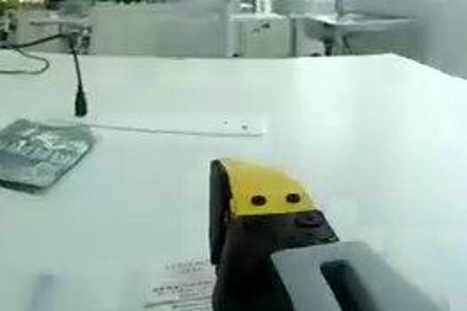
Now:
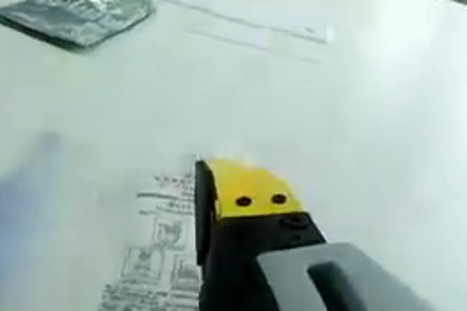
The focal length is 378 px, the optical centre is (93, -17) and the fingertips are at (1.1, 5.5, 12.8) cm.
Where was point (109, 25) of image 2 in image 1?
[60, 162]
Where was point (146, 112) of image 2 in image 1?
[122, 236]
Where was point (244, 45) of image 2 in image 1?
[187, 154]
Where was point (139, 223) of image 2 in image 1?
out of view
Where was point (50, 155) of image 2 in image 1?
[50, 293]
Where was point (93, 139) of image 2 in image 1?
[84, 270]
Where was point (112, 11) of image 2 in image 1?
[59, 147]
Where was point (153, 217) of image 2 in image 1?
out of view
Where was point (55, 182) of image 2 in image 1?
out of view
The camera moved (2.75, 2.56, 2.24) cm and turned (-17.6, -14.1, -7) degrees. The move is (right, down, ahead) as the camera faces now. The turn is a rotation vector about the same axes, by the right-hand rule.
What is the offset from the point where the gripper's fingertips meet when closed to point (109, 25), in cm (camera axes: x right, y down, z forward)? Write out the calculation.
Same point in image 1: (60, 162)
Lens distortion: too large to triangulate
Depth by eye ≈ 35.5 cm
Right of the camera = (x − centre x) × depth / focal length = (109 − 93) × 35.5 / 378 = 1.5 cm
Down from the camera = (y − centre y) × depth / focal length = (25 − (-17)) × 35.5 / 378 = 3.9 cm
Offset = (right, down, depth) − fingertips = (1.5, 3.9, 35.5) − (1.1, 5.5, 12.8) = (0.4, -1.6, 22.7) cm
Between the fingers? no
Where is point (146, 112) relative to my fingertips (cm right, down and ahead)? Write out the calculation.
Same point in image 1: (122, 236)
Lens distortion: too large to triangulate
Depth by eye ≈ 23.5 cm
Right of the camera ≈ 3.5 cm
Down from the camera ≈ 8.4 cm
Offset = (right, down, depth) − fingertips = (3.5, 8.4, 23.5) − (1.1, 5.5, 12.8) = (2.4, 2.9, 10.7) cm
Between the fingers? no
